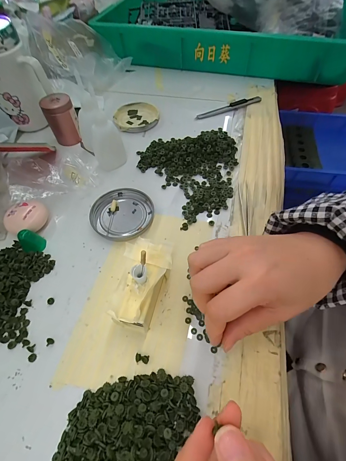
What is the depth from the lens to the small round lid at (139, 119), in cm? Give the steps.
Opposite edges: (113, 120), (159, 115)
Physical size across the view ≈ 8.4 cm
Size in pixels = √((159 − 113)² + (120 − 115)²) = 46 px
Focal length ≈ 240 px
Distance = focal length × physical size ÷ size in pixels = 240 × 8.4 ÷ 46 = 43.8 cm
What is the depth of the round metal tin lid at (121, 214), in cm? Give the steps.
Opposite edges: (89, 214), (154, 214)
Physical size across the view ≈ 8.4 cm
Size in pixels = 154 − 89 = 65 px
Distance = focal length × physical size ÷ size in pixels = 240 × 8.4 ÷ 65 = 31.0 cm
